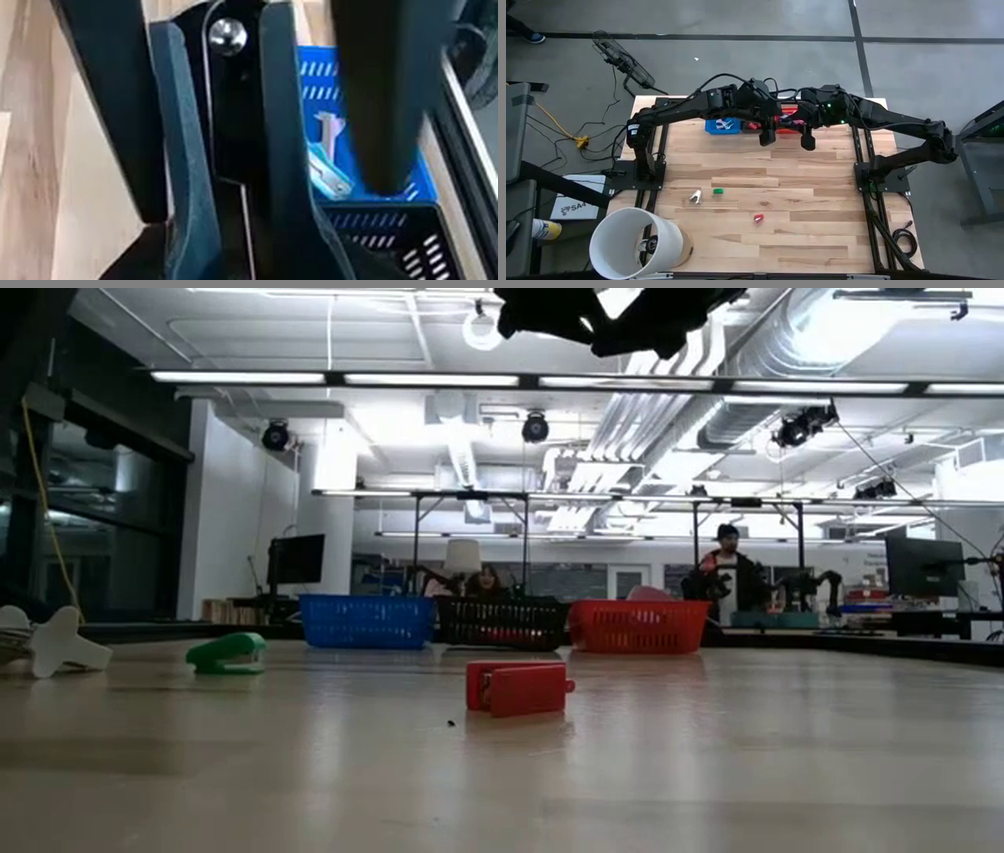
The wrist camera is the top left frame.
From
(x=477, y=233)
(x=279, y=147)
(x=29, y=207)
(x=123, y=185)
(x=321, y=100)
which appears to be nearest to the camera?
(x=279, y=147)

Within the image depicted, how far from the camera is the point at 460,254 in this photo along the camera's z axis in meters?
0.490

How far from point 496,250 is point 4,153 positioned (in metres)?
0.382

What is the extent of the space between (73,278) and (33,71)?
0.648 ft

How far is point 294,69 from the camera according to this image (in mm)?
89

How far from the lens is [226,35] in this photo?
9.1cm

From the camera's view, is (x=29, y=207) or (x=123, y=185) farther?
(x=123, y=185)

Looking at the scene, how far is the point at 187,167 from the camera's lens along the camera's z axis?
8.7cm

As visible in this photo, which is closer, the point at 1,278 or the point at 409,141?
the point at 409,141

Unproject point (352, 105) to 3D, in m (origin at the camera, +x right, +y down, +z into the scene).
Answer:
(0.018, -0.006, 0.111)

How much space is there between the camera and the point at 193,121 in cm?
8.8

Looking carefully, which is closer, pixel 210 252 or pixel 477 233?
pixel 210 252

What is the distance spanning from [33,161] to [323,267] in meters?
0.407

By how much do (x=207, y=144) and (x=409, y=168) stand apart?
0.112 feet

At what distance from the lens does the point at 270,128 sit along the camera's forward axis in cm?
8.9

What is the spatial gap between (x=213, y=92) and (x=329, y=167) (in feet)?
1.320

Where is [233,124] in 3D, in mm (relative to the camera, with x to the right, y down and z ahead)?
(-3, -2, 93)

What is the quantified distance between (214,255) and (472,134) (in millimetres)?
507

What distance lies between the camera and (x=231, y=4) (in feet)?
0.298

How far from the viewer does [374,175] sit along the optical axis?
0.347 feet

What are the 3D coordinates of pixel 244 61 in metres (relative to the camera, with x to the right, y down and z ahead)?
(-0.001, -0.012, 0.092)

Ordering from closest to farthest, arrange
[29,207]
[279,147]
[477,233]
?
[279,147] → [29,207] → [477,233]

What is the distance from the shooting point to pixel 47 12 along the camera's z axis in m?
0.560
